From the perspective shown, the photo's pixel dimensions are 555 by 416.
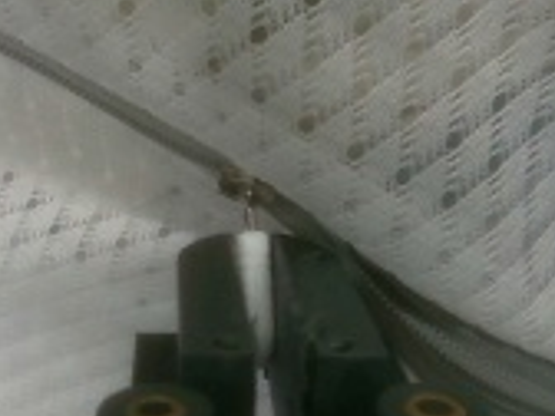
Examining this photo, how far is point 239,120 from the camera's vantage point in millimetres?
96

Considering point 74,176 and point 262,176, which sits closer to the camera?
point 262,176

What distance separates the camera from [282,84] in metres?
0.092

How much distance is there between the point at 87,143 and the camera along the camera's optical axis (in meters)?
0.119

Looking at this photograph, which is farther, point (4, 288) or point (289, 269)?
point (4, 288)

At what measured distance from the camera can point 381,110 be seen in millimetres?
94

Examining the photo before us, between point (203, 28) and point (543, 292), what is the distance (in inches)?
2.40

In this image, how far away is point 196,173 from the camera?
111 mm

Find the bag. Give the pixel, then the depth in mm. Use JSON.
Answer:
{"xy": [447, 47], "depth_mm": 92}

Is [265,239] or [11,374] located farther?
[11,374]

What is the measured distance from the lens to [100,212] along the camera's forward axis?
4.72 inches

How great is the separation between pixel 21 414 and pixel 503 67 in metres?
0.098

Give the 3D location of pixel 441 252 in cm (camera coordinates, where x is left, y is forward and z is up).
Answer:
(-2.2, 10.2, -0.6)

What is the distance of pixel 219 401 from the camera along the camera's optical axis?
0.245 ft

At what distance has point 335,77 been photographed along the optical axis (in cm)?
9.2

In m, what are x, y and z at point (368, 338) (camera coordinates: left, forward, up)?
(-0.009, 0.077, -0.014)

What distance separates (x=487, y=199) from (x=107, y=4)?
5.6cm

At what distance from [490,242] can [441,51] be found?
28 millimetres
